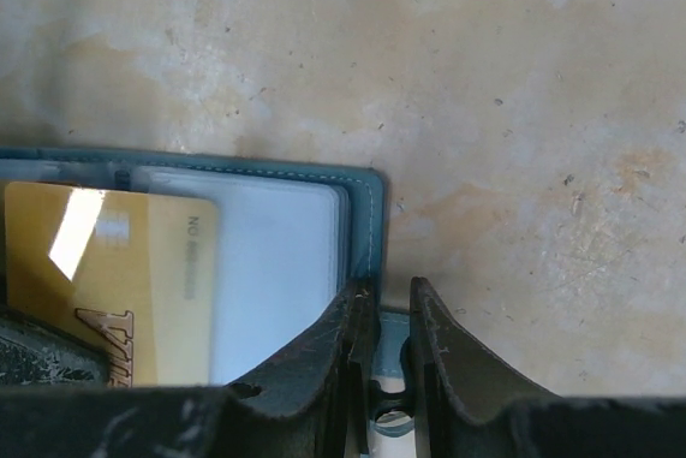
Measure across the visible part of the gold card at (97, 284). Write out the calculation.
Physical size ≈ 5.7 cm
Endpoints: (8, 279), (212, 292)
Size in the image = √((212 − 8)² + (292 − 279)²) = 204 px
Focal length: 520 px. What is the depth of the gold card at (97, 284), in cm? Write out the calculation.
Depth = focal length × physical size / size in the image = 520 × 5.7 / 204 = 14.5 cm
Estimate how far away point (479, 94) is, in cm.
13.9
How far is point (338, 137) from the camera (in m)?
0.146
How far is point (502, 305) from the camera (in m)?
0.152
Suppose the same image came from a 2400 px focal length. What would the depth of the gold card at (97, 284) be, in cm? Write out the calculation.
Depth = focal length × physical size / size in the image = 2400 × 5.7 / 204 = 67.1 cm
